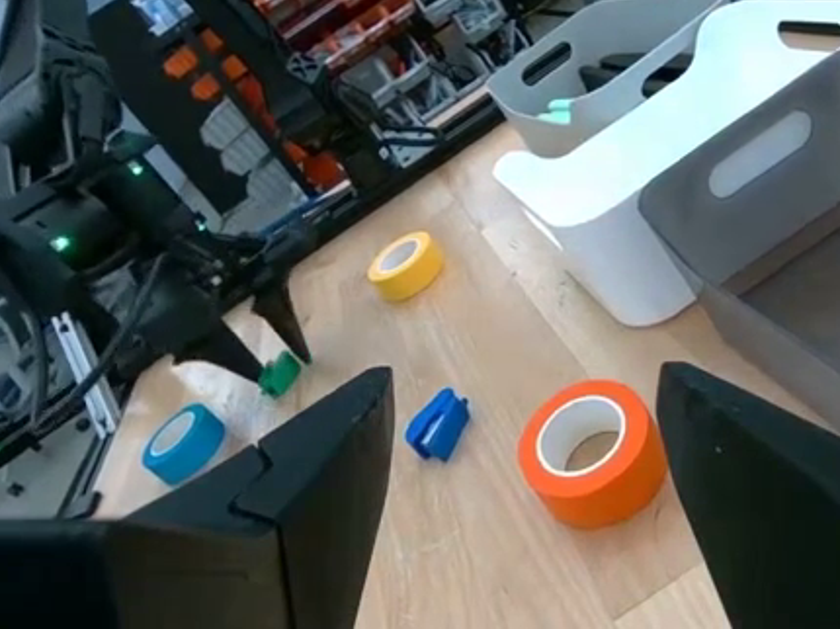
In photo terms, if a rope tied to the orange tape at (592, 495) is pulled rightwards, does the orange tape at (592, 495) move toward the centre or away from the centre? Return JSON.

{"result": "away from the centre"}

After applying np.flipud to the image, which would appear lower, the blue staple remover or the yellow tape at (407, 266)? Return JSON.

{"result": "the yellow tape"}

Where would you grab the orange tape at (592, 495), its right or left side, to pull it out toward the nearest side edge of the image? Return JSON.

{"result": "right"}

Which fits the blank to make this true, closer to or farther from: 'the orange tape at (592, 495) is ___ the camera than the yellow tape at (407, 266)'? Return JSON.

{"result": "closer to"}

Of the statements the orange tape at (592, 495) is nearer or the yellow tape at (407, 266) is nearer, regarding closeness to the lens, which one is an error? Return JSON.

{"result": "the yellow tape is nearer"}

A graduated filter darkens the photo progressively toward its top edge. Which of the yellow tape at (407, 266) or the blue staple remover gets darkened more? Return JSON.

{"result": "the yellow tape"}

